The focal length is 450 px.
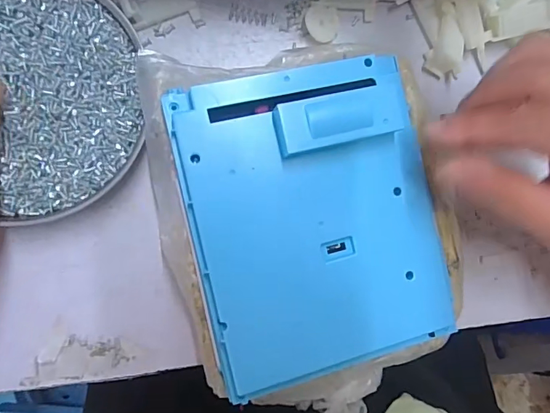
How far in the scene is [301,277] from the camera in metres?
0.226

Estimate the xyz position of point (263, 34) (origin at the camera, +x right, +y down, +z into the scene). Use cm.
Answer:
(-0.7, -10.8, 27.7)

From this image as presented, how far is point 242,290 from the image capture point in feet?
0.731

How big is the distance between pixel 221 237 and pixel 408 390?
0.228m

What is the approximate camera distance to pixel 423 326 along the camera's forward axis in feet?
0.778

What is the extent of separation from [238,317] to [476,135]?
139 millimetres

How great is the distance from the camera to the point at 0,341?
0.896 ft

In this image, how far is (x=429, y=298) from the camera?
0.236m

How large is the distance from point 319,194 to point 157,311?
130mm

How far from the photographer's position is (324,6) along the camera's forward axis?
0.892 ft

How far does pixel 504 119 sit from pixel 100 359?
255 mm

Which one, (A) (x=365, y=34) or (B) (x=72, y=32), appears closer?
(B) (x=72, y=32)

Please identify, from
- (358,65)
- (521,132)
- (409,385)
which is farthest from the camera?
(409,385)

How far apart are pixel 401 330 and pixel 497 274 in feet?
0.365

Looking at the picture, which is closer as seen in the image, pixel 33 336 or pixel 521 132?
pixel 521 132

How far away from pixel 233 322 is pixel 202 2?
18.6 cm

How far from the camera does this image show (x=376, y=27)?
0.284 m

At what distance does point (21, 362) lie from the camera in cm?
27.3

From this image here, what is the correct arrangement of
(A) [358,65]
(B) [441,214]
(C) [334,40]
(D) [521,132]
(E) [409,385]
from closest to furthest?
1. (D) [521,132]
2. (A) [358,65]
3. (B) [441,214]
4. (C) [334,40]
5. (E) [409,385]

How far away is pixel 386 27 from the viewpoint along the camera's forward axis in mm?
285

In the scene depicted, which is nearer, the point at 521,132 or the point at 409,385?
the point at 521,132

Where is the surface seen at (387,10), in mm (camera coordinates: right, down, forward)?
(75, -130, 284)

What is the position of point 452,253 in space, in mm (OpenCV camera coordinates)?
(103, 27, 253)
